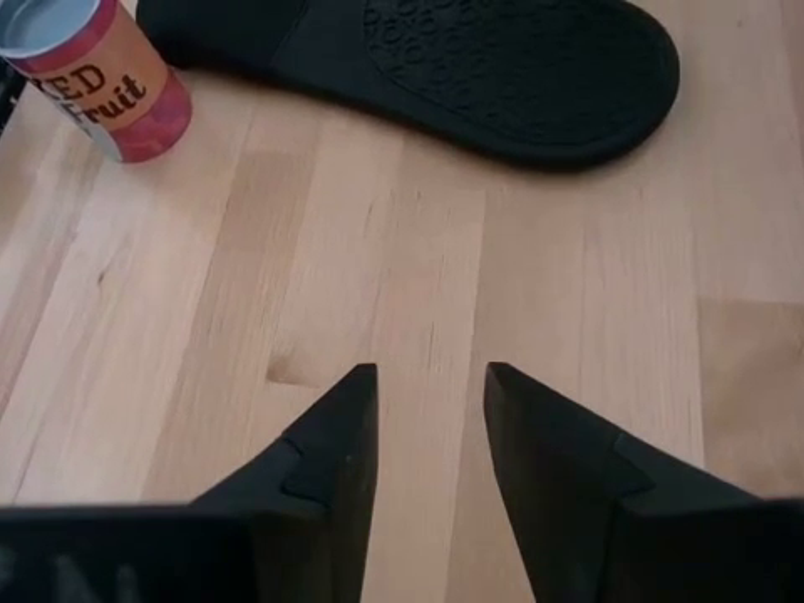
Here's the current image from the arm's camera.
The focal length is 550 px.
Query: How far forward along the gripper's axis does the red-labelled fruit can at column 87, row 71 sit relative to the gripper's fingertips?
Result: 19.6 cm.
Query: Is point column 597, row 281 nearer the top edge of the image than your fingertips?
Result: Yes.
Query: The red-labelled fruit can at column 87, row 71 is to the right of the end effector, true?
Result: No.
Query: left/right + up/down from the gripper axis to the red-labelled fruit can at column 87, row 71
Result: Left: 15.9 cm, then up: 6.9 cm.
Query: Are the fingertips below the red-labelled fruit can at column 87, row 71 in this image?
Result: Yes.
